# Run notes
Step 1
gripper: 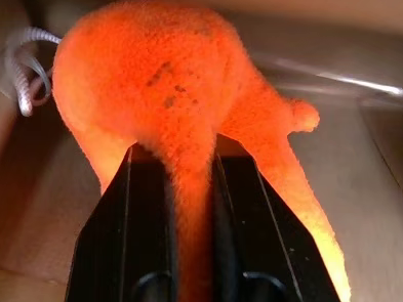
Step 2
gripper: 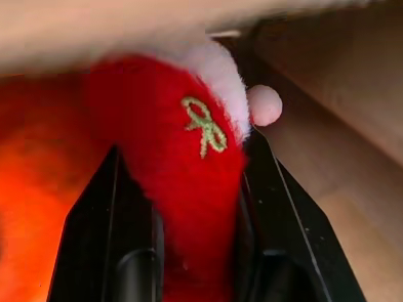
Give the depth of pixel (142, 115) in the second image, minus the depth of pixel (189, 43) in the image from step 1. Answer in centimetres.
-2.3 cm.
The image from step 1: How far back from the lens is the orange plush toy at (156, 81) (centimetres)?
Approximately 8.6 cm.
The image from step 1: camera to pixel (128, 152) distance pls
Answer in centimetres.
Approximately 8.0 cm.
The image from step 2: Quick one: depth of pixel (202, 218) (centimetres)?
Approximately 6.6 cm.
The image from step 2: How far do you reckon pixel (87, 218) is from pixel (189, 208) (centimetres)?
Approximately 1.6 cm.
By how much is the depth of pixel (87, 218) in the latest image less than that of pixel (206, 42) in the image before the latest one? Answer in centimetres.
3.5 cm.
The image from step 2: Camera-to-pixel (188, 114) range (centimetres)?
Approximately 6.8 cm.
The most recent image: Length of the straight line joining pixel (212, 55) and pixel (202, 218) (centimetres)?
Approximately 3.1 cm.
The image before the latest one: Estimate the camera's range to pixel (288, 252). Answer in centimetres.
Approximately 6.7 cm.
